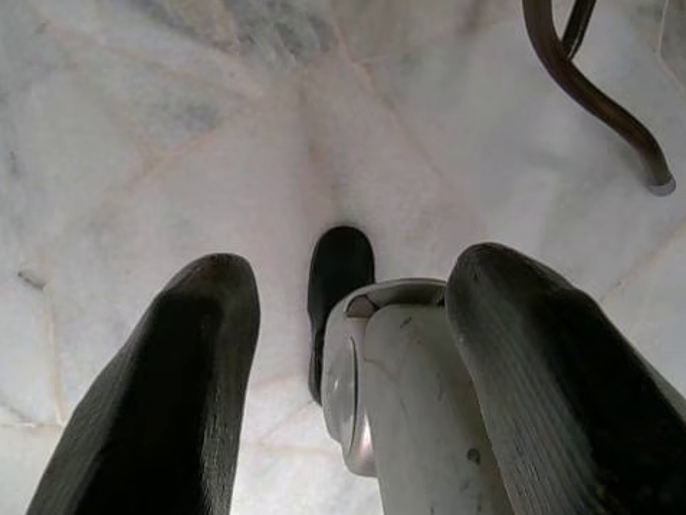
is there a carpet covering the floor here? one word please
no
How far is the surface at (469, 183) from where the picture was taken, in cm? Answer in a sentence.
The surface at (469, 183) sits about 69.1 cm away.
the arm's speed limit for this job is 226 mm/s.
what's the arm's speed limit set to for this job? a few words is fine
226 mm/s
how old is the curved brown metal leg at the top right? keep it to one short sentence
i can't tell its age from the photo.
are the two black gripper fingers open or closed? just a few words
open, with a gap between
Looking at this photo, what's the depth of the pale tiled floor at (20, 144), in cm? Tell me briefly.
Somewhere near 64.5 cm.
